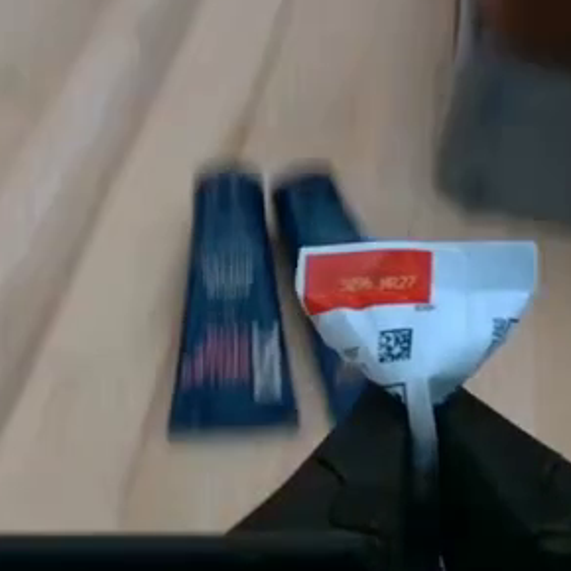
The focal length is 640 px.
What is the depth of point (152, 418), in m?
0.225
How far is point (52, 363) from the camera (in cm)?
23.0
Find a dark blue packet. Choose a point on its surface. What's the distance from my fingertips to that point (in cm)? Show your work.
Where the fingertips would meet: at (410, 402), depth ≈ 10.9 cm
Dark blue packet: at (233, 380), depth ≈ 22.6 cm
Ahead = object depth − fingertip depth = 22.6 − 10.9 = 11.7 cm
Right of the fingertips ≈ -5.1 cm
Down from the fingertips ≈ 1.2 cm
Total distance = √(ahead² + right² + down²) = √(11.7² + (-5.1)² + 1.2²) = 12.8 cm
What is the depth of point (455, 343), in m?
0.092
